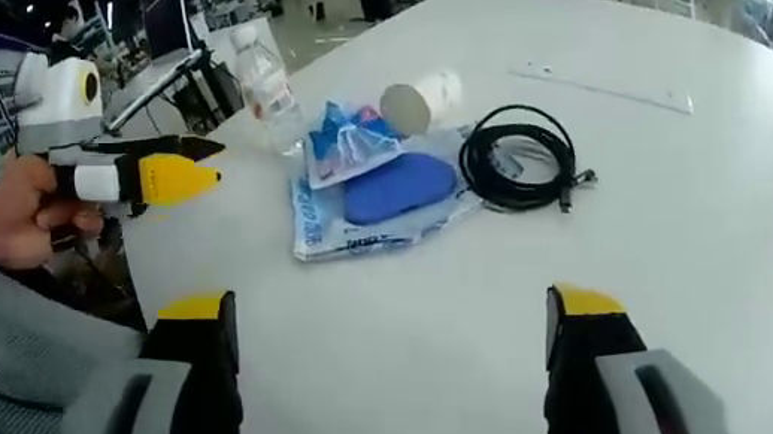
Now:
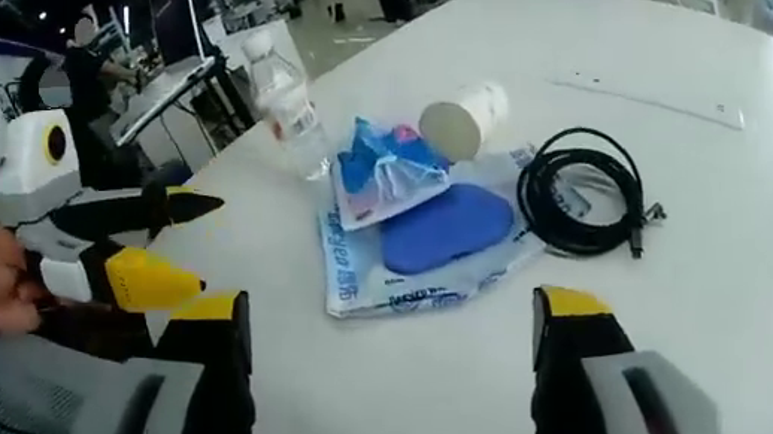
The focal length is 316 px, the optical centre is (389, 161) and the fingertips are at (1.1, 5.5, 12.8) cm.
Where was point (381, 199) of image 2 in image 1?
[343, 162]
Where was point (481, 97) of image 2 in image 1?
[435, 82]
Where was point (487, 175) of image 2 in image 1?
[436, 146]
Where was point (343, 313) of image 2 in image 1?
[308, 257]
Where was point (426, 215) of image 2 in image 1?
[382, 177]
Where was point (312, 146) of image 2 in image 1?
[289, 125]
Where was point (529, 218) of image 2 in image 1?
[469, 179]
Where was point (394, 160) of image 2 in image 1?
[354, 129]
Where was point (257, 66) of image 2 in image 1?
[242, 54]
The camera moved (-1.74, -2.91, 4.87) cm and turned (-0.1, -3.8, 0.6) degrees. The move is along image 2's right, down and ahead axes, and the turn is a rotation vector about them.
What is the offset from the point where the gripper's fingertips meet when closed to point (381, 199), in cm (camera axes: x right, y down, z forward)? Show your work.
Same point in image 1: (343, 162)
Lens distortion: small
Without the rotation = (343, 162) rotated by (0.1, 3.8, -0.6) degrees = (364, 162)
Disparity in y = 162 - 199 = -37 px
Pixels from centre = 162 - 161 = 1 px
Depth = (focal length * move down - pixels from centre * move ahead) / disparity = (316 * (-2.91) - 1 * 4.87) / (-37) = (-919.56 - 4.87) / (-37) = -924.43 / (-37) = 25.0 cm
Right of the camera = (x - centre x) * depth / focal length = (381 - 389) * 25.0 / 316 = -0.6 cm
Down from the camera = (y - centre y) * depth / focal length = (199 - 161) * 25.0 / 316 = 3.0 cm
Offset = (right, down, depth) - fingertips = (-0.6, 3.0, 25.0) - (1.1, 5.5, 12.8) = (-1.7, -2.5, 12.2) cm
Between the fingers? no
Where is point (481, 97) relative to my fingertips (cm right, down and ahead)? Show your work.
Same point in image 1: (435, 82)
Lens distortion: too large to triangulate
Estimated depth ≈ 29.3 cm
Right of the camera ≈ 8.8 cm
Down from the camera ≈ -6.1 cm
Offset = (right, down, depth) - fingertips = (8.8, -6.1, 29.3) - (1.1, 5.5, 12.8) = (7.7, -11.6, 16.5) cm
Between the fingers? no
